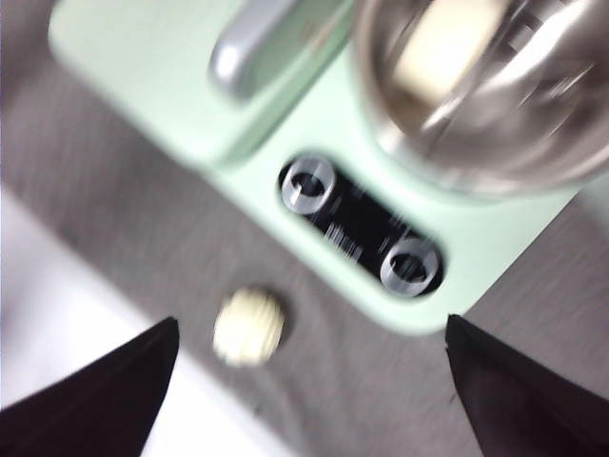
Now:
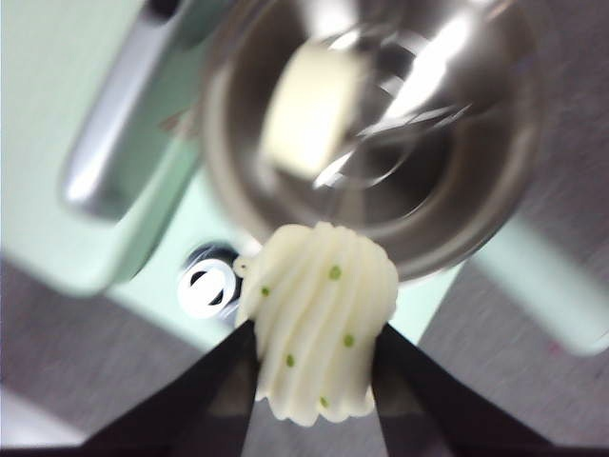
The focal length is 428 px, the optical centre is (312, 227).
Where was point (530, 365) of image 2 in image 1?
[582, 345]
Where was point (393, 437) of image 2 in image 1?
on the gripper
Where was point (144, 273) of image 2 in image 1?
[245, 163]
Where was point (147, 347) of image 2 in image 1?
[216, 245]
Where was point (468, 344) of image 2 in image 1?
[526, 312]
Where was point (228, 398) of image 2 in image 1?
on the gripper
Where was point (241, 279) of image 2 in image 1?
[336, 186]
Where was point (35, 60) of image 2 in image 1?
out of view
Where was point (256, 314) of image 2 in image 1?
moved
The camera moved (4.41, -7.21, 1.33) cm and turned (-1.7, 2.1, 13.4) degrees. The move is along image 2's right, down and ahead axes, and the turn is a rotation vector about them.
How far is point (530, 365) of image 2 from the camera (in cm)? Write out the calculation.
Match in image 1: (582, 345)
Lens distortion: small
Corrected for the turn = (582, 345) rotated by (1.7, -2.1, -13.4) degrees = (577, 267)
Parallax in y = 267 − 365 = -98 px
Pixels from centre = 267 − 227 = 40 px
Depth = (focal length × move down − pixels from centre × move ahead) / parallax = (428 × (-7.21) − 40 × 1.33) / (-98) = (-3085.88 − 53.2) / (-98) = -3139.08 / (-98) = 32.0 cm
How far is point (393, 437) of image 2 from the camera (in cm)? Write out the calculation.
Match in image 1: it moves with the camera, so can't triangulate
Depth by eye ≈ 9.7 cm
